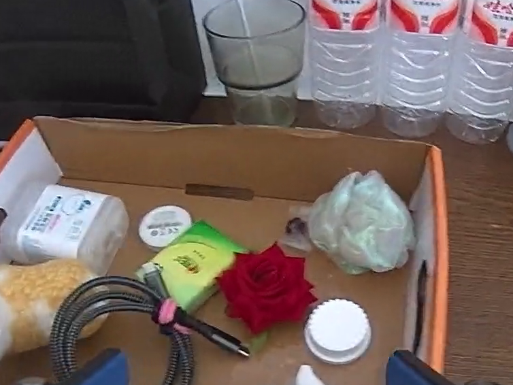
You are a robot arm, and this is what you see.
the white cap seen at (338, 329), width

~4.1 cm

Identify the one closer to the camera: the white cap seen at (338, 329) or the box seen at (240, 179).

the white cap

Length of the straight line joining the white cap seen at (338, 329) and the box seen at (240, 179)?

~14.9 cm

